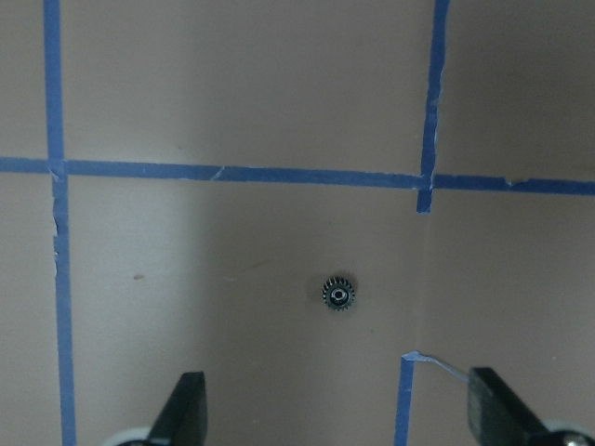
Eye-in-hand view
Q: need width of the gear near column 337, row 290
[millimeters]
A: 22
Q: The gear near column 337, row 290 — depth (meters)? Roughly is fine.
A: 0.30
